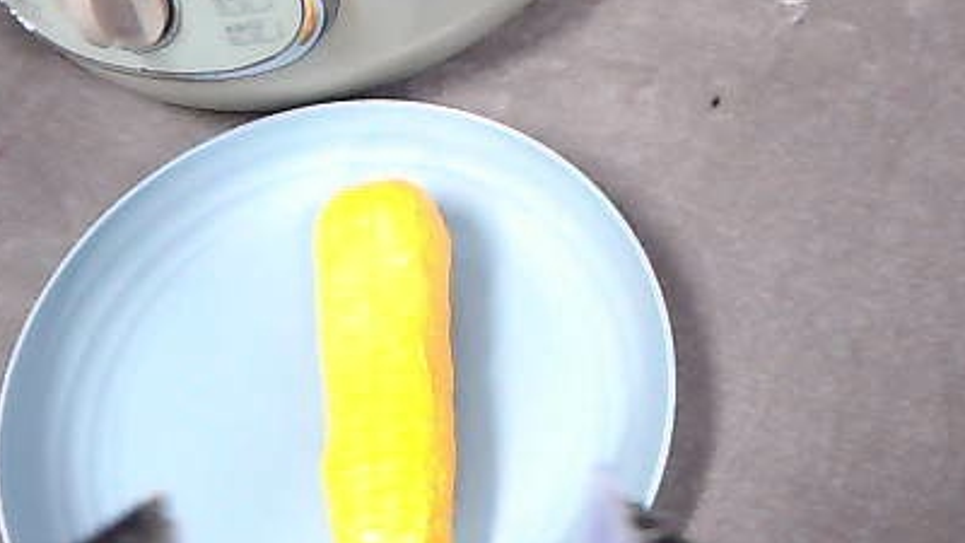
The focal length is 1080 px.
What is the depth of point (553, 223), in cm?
33.5
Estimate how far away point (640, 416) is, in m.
0.30
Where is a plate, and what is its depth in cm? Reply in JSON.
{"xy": [162, 365], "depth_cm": 34.9}
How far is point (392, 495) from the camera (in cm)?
28.1
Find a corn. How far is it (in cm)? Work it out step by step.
Pixel: (382, 237)
Edges: (325, 406), (453, 403)
Span in the image = sqrt((453 - 325)**2 + (406 - 403)**2) = 128 px
Physical span ~ 3.5 cm
Depth = focal length * physical span / span in the image = 1080 * 3.5 / 128 = 29.5 cm
